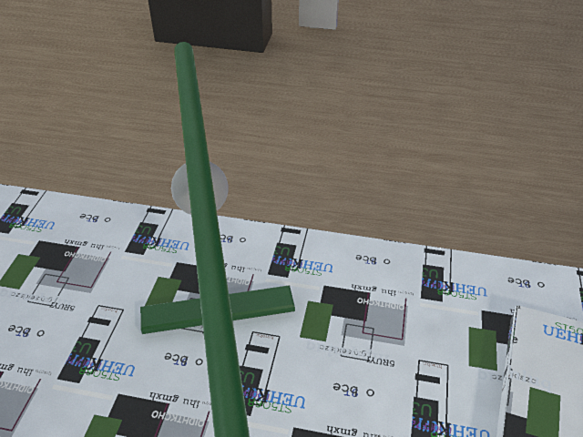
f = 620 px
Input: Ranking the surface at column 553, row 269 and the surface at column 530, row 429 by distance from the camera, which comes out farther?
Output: The surface at column 553, row 269, I'd say.
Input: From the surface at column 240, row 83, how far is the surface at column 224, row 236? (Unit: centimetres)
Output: I get 159.9 centimeters.
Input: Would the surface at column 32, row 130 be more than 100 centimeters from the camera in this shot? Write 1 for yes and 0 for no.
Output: 1
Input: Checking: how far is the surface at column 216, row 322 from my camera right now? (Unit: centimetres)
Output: I'd say 27.0 centimeters.
